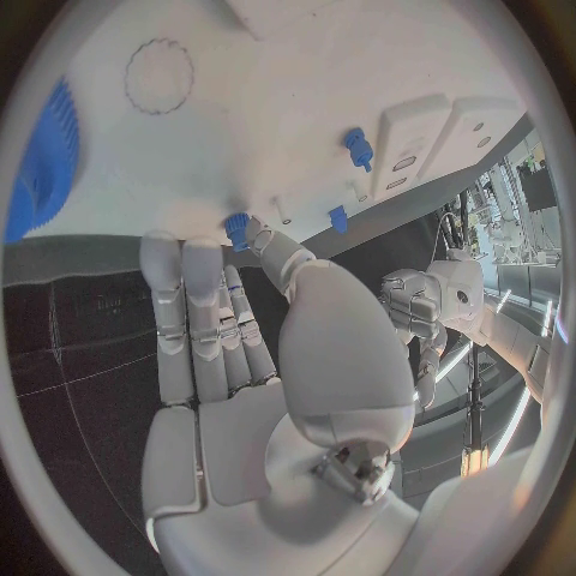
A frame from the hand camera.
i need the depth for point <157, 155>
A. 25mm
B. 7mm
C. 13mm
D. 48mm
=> D.
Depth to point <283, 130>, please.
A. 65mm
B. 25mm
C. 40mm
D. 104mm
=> A.
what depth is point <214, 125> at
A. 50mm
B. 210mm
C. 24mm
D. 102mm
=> A.
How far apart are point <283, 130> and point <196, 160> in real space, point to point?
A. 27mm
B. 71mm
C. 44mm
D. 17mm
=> C.
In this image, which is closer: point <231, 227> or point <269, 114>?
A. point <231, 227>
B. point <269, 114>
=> B.
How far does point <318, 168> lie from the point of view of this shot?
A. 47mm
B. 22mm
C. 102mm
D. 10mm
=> C.
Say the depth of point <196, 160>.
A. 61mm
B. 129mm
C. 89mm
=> A.
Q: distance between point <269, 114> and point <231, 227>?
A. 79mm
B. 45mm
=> A.
